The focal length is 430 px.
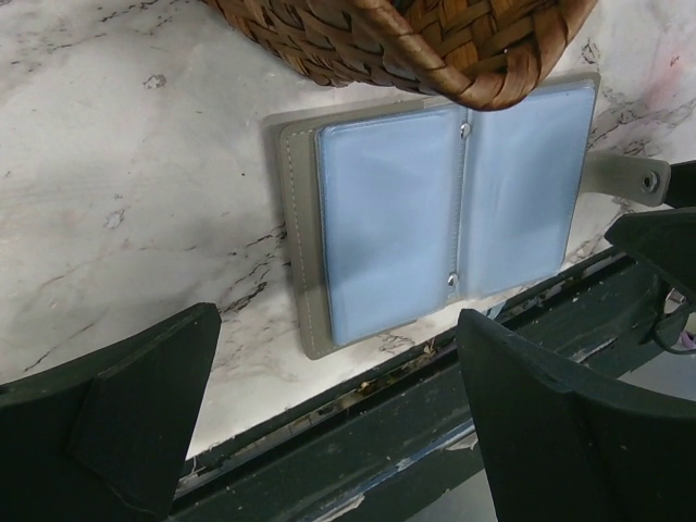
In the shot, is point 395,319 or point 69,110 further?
point 395,319

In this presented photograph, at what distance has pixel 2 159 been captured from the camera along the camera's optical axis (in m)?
0.114

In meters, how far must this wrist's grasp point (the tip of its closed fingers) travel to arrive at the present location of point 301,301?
0.030

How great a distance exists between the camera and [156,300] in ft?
0.496

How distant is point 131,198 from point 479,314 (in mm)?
116

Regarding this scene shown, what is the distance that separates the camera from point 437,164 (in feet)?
0.558

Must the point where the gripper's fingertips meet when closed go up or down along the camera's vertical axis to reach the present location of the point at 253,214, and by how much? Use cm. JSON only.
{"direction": "up", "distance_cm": 3.7}

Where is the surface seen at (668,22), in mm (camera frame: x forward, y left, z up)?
(209, -157, 121)

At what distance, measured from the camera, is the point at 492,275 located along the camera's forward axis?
0.698ft

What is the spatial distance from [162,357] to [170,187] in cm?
5.8

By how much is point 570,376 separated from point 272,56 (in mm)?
123

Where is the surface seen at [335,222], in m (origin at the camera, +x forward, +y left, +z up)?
(0.160, 0.006, 0.016)

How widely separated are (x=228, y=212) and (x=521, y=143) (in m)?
0.128

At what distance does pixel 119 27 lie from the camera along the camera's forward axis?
0.113 metres

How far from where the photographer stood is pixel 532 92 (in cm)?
17.7

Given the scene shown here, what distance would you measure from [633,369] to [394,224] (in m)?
0.326

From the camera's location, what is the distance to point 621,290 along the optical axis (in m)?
0.310

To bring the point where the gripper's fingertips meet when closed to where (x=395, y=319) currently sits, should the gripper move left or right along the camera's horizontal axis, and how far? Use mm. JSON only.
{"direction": "right", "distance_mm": 27}

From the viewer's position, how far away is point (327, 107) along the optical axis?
150 mm

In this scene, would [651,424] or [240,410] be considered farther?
[240,410]

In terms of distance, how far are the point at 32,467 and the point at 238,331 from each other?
0.355 ft

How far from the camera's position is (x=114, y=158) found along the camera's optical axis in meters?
0.126

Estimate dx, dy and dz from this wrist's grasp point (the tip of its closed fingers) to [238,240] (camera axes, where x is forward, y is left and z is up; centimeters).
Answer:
(0.7, 3.5, 2.8)

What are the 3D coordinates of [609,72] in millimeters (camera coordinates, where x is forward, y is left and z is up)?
(206, -127, 95)

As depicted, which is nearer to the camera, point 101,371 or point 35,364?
point 101,371

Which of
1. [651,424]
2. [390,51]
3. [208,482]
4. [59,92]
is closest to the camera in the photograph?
[651,424]

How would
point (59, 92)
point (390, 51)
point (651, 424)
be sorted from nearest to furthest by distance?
point (651, 424) → point (390, 51) → point (59, 92)
